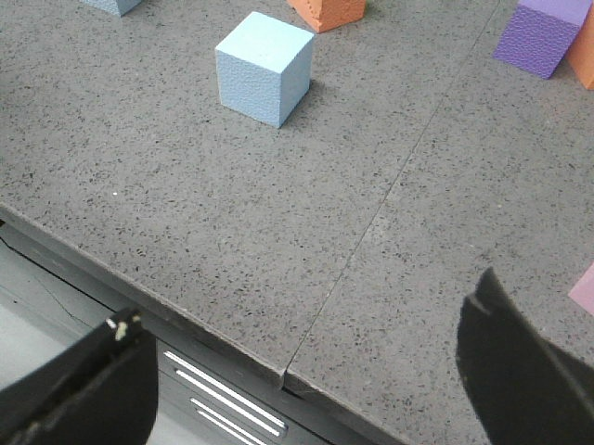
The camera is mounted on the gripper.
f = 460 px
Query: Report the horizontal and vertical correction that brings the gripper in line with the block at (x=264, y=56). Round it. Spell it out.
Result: left: three centimetres, up: six centimetres
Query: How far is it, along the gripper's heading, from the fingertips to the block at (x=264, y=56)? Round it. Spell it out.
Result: twenty-eight centimetres
